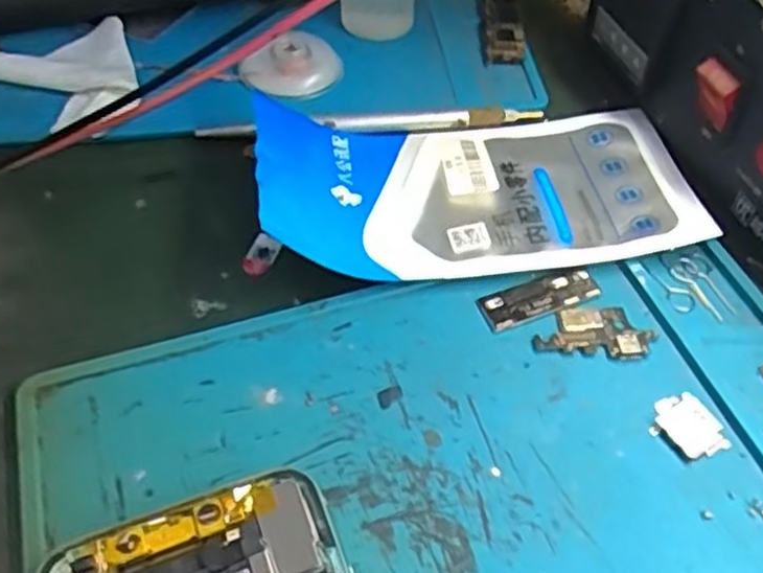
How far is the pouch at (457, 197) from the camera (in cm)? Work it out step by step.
Edge pixels: (258, 209), (718, 227)
Actual span: about 17.7 cm
Span in the image = sqrt((718 - 258)^2 + (227 - 209)^2) = 460 px
Focal length: about 780 px
Depth = focal length * actual span / span in the image = 780 * 17.7 / 460 = 30.0 cm
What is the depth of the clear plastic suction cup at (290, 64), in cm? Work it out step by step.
Edge pixels: (238, 66), (343, 65)
Actual span: about 4.6 cm
Span in the image = sqrt((343 - 238)^2 + (66 - 65)^2) = 105 px
Depth = focal length * actual span / span in the image = 780 * 4.6 / 105 = 34.2 cm
